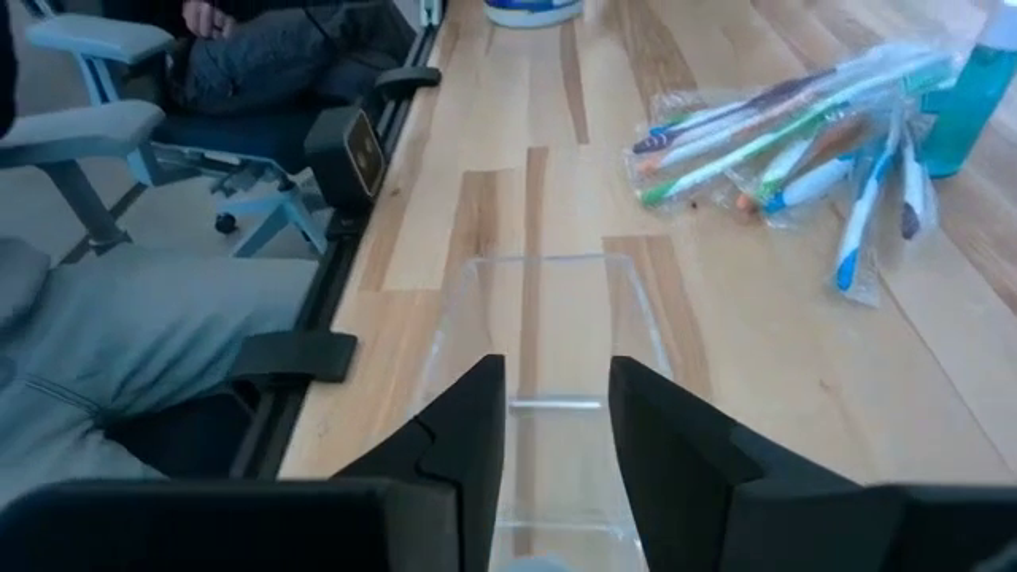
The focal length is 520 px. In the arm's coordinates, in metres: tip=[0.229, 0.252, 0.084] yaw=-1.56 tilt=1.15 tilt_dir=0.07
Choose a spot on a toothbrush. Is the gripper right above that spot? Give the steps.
Toothbrush: at (863, 208)
Going straight down, the gripper lands at: (575, 544)
Offset right in the picture: about 0.165 m
Offset up in the picture: about 0.155 m
Picture right, in the arm's axes = (cos(yaw), sin(yaw)) = (cos(-1.56), sin(-1.56)) = (0.011, -1.000)
Picture up, in the arm's axes = (-sin(yaw), cos(yaw)) = (1.000, 0.011)
Move = offset right * picture right + offset up * picture up = 0.165 * (0.011, -1.000) + 0.155 * (1.000, 0.011) = (0.157, -0.163) m
New position = tip + move = (0.229, 0.252) + (0.157, -0.163) = (0.386, 0.089) m
Length of the move = sqrt(0.157^2 + (-0.163)^2) = 0.226 m
Lined up (within 0.02 m)? 0.226 >= 0.02, so no
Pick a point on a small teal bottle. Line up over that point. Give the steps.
Small teal bottle: at (965, 104)
Going straight down, the gripper lands at: (575, 544)
Offset right in the picture: about 0.227 m
Offset up in the picture: about 0.201 m
Picture right, in the arm's axes = (cos(yaw), sin(yaw)) = (cos(-1.56), sin(-1.56)) = (0.011, -1.000)
Picture up, in the arm's axes = (-sin(yaw), cos(yaw)) = (1.000, 0.011)
Move = offset right * picture right + offset up * picture up = 0.227 * (0.011, -1.000) + 0.201 * (1.000, 0.011) = (0.203, -0.225) m
New position = tip + move = (0.229, 0.252) + (0.203, -0.225) = (0.432, 0.027) m
Length of the move = sqrt(0.203^2 + (-0.225)^2) = 0.303 m
Lined up before the move (within 0.02 m)? 0.303 >= 0.02, so no
